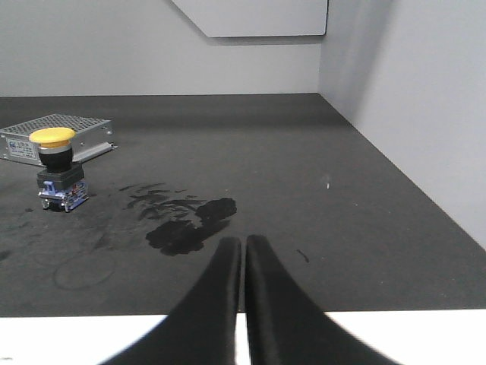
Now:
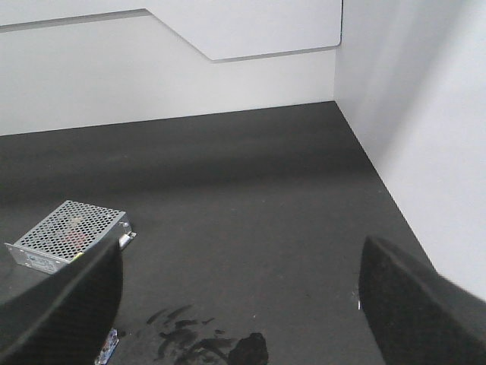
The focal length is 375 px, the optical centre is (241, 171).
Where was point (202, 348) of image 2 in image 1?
[172, 204]
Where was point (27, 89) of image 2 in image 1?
[32, 51]
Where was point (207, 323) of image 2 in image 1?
[180, 192]
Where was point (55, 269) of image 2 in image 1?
[33, 154]
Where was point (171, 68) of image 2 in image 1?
[170, 44]
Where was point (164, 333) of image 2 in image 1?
[135, 196]
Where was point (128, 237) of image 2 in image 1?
[109, 146]
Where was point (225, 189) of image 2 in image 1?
[209, 130]
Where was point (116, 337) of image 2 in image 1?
[86, 196]
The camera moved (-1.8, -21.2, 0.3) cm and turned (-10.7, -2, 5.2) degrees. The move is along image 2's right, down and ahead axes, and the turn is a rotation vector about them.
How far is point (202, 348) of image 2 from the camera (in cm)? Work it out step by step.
In image 1: (172, 204)
Lens distortion: small
Corrected for the turn = (172, 204) rotated by (10.7, 2, -5.2) degrees = (186, 139)
Shift in y = 139 − 348 = -209 px
Pixels from centre = 139 − 171 = -32 px
Depth = (focal length × move down − pixels from centre × move ahead) / shift = (375 × (-21.2) − (-32) × 0.3) / (-209) = (-7950 − (-9.6)) / (-209) = -7940.4 / (-209) = 38.0 cm
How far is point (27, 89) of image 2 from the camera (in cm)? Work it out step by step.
In image 1: (32, 51)
Lens distortion: small
Corrected for the turn = (32, 51) rotated by (10.7, 2, -5.2) degrees = (20, -8)
Shift in y = -8 − 89 = -97 px
Pixels from centre = -8 − 171 = -179 px
Depth = (focal length × move down − pixels from centre × move ahead) / shift = (375 × (-21.2) − (-179) × 0.3) / (-97) = (-7950 − (-53.7)) / (-97) = -7896.3 / (-97) = 81.4 cm
